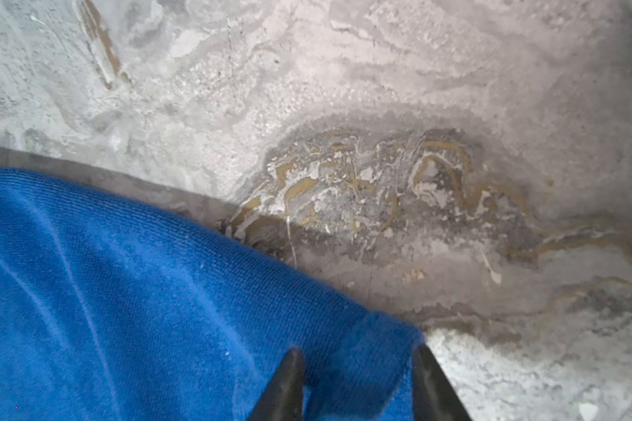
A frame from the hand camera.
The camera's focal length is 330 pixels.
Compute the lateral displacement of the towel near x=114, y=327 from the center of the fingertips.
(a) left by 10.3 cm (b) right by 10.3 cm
a
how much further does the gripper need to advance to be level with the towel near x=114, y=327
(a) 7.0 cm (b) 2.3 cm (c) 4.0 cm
c
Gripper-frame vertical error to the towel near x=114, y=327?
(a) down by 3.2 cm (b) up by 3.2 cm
a
